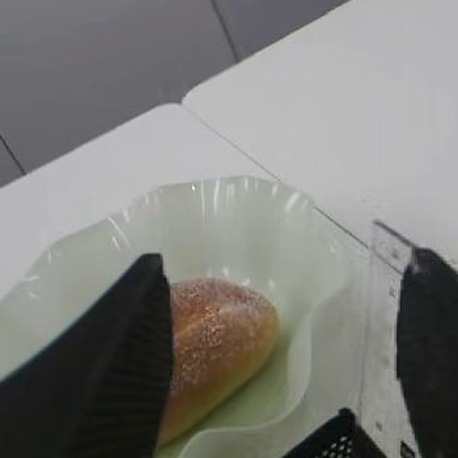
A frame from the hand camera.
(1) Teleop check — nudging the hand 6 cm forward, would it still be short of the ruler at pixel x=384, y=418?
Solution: yes
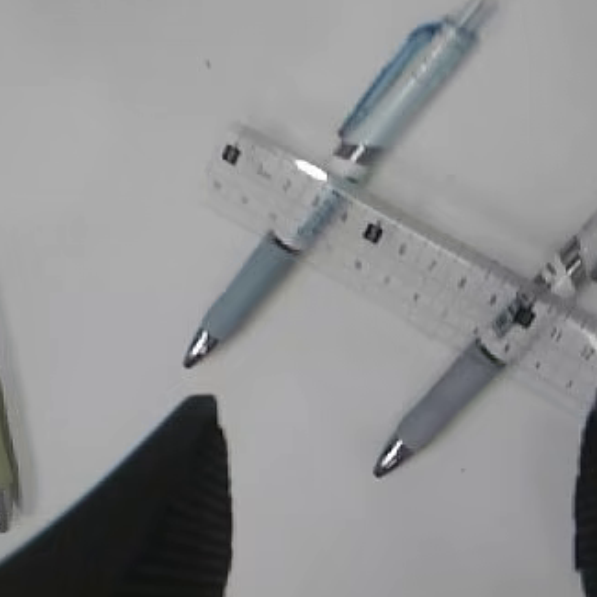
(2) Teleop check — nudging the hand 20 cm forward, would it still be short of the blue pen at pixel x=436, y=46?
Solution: no
